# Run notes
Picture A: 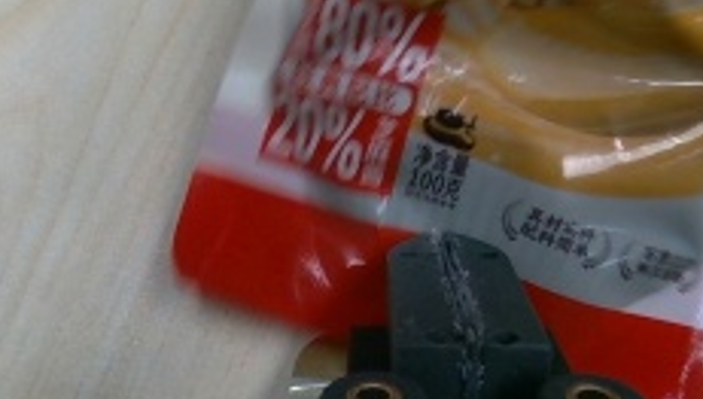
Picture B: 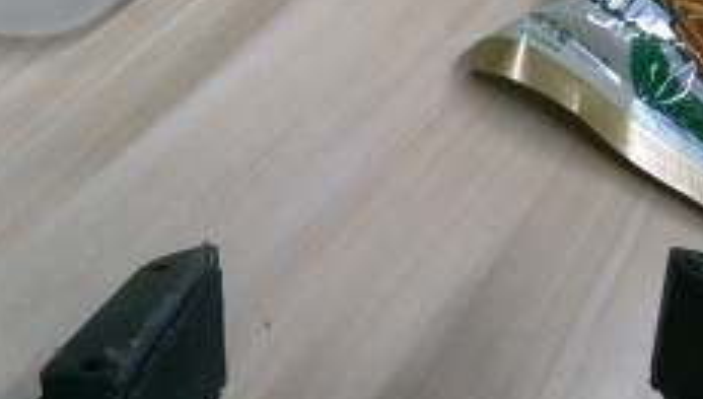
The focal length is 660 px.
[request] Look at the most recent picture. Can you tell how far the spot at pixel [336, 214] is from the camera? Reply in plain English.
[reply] 15 cm from the camera.
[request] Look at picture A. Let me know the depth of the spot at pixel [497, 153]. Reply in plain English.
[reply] 9 cm or so.
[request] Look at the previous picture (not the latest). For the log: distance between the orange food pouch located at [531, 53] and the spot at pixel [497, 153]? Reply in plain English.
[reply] Around 3 cm, point to point.
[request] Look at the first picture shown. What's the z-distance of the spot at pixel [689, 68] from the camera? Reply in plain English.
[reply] I'd say 11 cm.
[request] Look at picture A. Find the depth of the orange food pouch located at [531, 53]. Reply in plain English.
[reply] 11 cm, roughly.
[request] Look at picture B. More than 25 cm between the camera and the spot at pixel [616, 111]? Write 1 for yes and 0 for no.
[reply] 0
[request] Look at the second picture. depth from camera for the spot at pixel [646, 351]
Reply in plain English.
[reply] Depth: 15 cm.
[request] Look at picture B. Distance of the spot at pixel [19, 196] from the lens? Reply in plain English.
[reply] It's about 14 cm away.
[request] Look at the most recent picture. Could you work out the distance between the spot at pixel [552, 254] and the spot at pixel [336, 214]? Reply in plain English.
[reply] That's roughly 5 cm.
